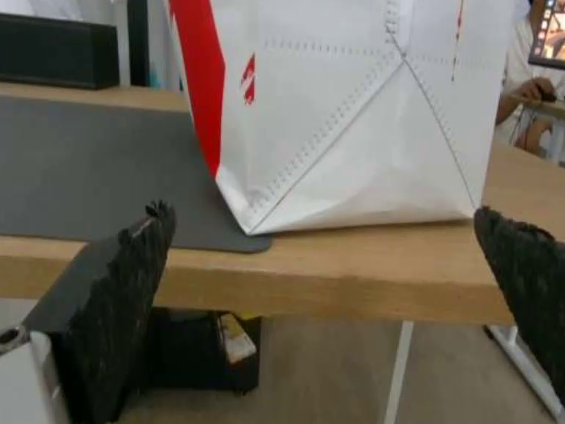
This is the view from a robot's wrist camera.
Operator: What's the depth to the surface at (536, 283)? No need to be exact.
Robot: about 4 inches
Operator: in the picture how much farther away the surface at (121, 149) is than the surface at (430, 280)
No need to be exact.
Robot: about 8 inches
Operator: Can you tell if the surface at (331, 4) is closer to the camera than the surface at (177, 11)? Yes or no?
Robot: yes
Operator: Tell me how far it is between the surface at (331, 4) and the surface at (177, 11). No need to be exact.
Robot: about 4 inches
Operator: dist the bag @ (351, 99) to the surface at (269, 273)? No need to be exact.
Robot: about 4 inches
